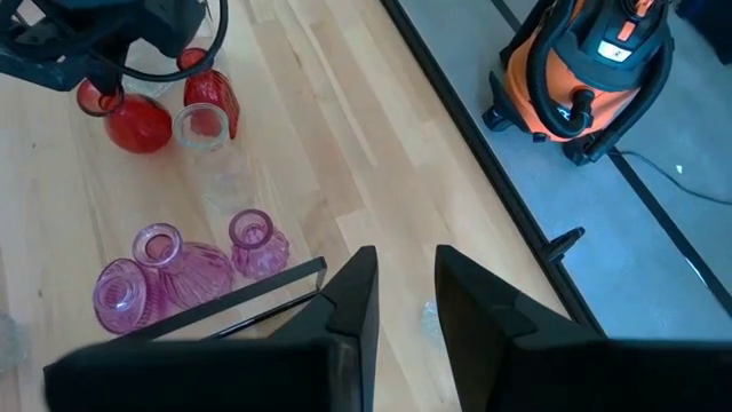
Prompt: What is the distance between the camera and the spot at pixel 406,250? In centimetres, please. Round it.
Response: 50 centimetres

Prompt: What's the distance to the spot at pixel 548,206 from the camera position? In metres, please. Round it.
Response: 1.55 metres

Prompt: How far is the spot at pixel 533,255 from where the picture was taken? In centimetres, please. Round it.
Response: 52 centimetres

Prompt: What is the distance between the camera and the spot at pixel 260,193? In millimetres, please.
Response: 470 millimetres

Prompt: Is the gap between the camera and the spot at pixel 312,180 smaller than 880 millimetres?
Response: yes

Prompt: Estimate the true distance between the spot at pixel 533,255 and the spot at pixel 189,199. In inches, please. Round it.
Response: 18 inches

